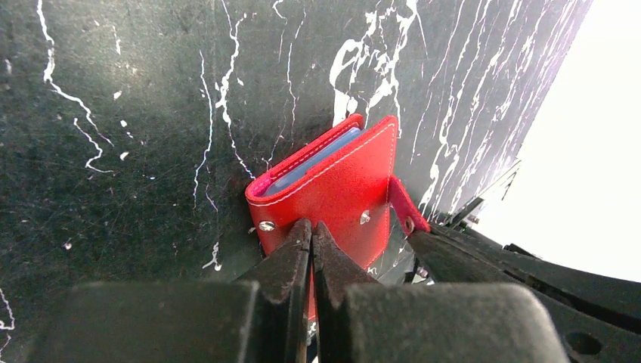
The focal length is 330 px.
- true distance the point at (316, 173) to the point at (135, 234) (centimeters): 6.8
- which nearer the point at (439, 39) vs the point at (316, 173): point at (316, 173)
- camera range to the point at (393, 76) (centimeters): 16.9
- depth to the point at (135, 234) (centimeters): 10.3
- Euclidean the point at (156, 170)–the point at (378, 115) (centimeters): 11.8
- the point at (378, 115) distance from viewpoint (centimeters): 17.6
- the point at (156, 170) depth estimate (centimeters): 9.8
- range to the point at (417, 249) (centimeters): 16.7
